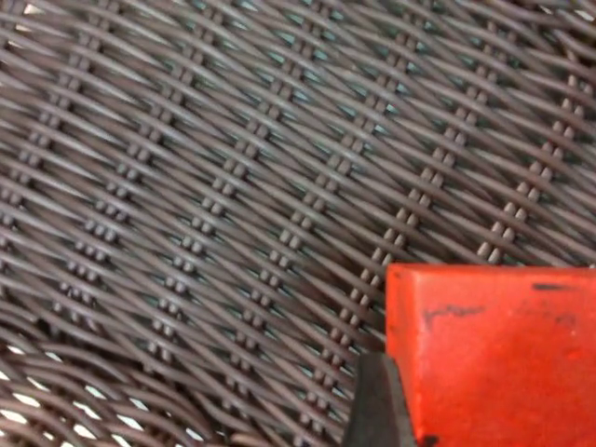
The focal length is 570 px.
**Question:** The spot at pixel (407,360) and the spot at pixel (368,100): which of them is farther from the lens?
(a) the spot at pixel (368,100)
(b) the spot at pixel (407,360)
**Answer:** (a) the spot at pixel (368,100)

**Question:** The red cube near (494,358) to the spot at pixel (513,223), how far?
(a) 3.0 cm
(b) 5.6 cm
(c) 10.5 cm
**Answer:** (b) 5.6 cm

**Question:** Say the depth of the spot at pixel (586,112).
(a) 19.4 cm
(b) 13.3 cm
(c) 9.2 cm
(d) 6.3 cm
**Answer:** (b) 13.3 cm

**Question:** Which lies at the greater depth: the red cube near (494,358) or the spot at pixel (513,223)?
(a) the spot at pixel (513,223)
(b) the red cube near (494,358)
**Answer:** (a) the spot at pixel (513,223)

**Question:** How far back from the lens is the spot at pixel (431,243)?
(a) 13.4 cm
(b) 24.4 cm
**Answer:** (a) 13.4 cm

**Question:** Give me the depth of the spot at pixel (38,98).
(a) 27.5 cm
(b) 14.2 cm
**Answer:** (b) 14.2 cm

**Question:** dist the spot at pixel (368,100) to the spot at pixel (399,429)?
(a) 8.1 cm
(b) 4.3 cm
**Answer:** (a) 8.1 cm

